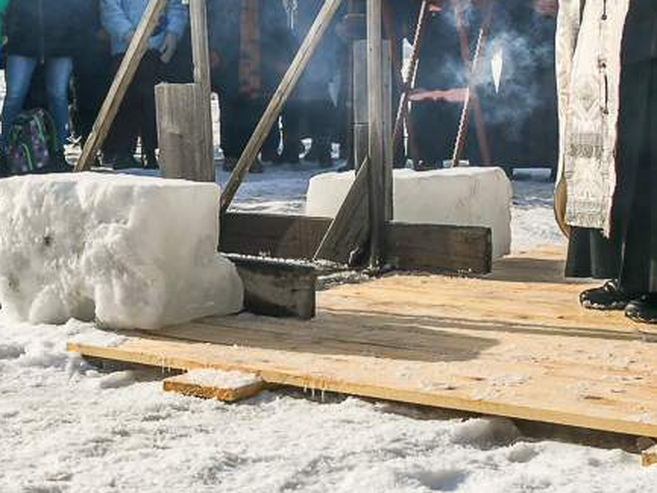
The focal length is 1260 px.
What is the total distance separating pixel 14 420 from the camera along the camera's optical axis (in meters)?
3.13

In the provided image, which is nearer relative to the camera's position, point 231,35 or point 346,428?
point 346,428

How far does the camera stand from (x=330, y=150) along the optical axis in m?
10.7

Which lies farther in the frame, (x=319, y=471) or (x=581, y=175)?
(x=581, y=175)

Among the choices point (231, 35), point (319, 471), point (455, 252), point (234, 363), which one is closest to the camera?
point (319, 471)

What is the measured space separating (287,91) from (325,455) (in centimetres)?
235

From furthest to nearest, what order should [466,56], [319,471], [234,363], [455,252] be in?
1. [466,56]
2. [455,252]
3. [234,363]
4. [319,471]

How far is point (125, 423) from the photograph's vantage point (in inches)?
122

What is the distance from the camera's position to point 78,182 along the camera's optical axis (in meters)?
4.17

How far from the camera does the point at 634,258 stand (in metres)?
4.10

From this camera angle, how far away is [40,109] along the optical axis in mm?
9318

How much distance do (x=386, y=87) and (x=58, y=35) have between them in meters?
4.73

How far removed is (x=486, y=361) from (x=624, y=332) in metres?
0.64

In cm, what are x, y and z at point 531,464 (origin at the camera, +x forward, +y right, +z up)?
(279, 43, -47)

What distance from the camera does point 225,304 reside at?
4288mm

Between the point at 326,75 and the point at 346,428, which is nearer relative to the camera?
the point at 346,428

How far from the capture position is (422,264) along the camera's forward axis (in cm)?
528

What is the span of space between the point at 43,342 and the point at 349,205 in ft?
5.55

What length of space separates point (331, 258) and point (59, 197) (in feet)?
4.62

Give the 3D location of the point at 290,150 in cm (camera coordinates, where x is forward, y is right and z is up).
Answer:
(1083, -33, 83)

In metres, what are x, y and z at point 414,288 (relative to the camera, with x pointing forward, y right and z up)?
(4.82, 0.32, -0.16)

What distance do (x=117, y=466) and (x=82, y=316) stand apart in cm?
145

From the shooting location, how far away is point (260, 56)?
400 inches
